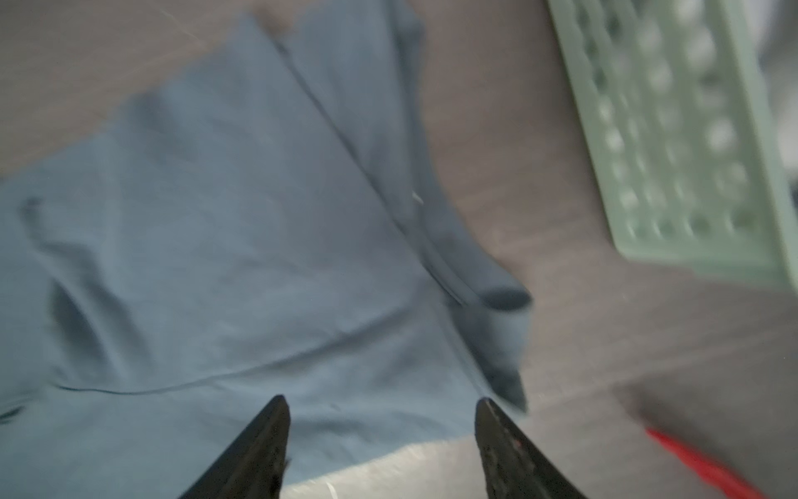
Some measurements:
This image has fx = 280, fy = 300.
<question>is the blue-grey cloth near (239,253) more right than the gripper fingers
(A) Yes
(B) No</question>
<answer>(B)</answer>
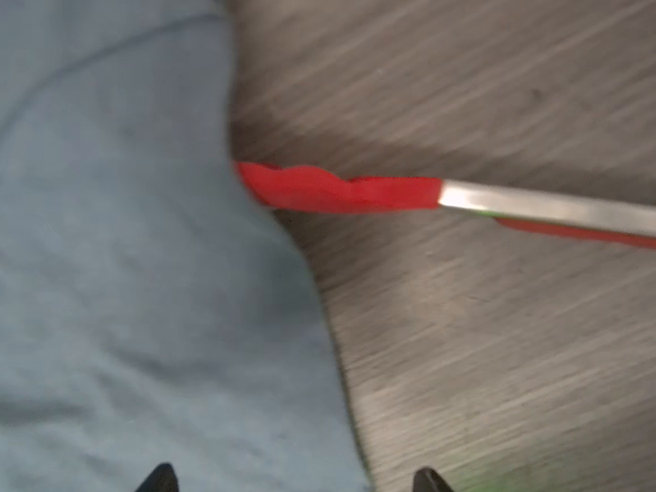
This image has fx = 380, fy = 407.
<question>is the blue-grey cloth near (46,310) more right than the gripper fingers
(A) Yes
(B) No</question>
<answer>(B)</answer>
